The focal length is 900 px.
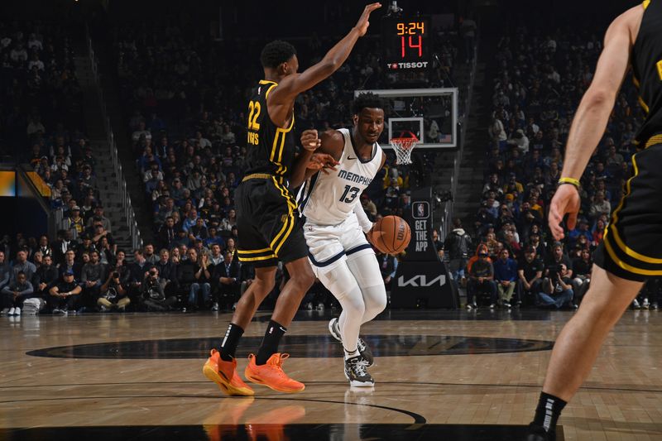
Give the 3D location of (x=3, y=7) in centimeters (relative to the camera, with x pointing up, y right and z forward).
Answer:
(603, -928, 2539)

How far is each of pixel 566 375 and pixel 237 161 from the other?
1726 cm

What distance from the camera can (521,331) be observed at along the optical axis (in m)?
9.91

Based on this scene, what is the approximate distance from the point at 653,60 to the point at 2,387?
4443 mm

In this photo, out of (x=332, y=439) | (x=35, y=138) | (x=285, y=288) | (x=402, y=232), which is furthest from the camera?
(x=35, y=138)

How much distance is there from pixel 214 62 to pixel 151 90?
7.26 feet

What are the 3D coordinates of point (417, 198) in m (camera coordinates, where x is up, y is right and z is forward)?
(0.37, 1.44, 14.86)

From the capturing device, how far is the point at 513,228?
52.6 feet

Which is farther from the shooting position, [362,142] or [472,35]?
[472,35]

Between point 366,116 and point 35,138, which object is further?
point 35,138

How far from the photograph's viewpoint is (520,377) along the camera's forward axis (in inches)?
226

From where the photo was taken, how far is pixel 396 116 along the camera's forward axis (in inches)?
576

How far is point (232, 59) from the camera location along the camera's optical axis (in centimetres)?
2481

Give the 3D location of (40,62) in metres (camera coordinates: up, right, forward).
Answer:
(4.04, -7.41, 22.86)

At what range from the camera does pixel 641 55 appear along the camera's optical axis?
3004 mm

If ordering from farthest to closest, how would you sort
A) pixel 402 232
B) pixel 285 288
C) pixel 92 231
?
pixel 92 231, pixel 402 232, pixel 285 288

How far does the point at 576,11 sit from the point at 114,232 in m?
14.7

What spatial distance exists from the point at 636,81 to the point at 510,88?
755 inches

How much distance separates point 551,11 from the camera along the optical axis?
25672 millimetres

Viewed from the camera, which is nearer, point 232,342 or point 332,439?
point 332,439

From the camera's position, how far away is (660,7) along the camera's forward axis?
300 cm

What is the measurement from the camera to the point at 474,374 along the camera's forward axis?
5914 millimetres

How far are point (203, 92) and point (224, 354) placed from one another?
18836mm
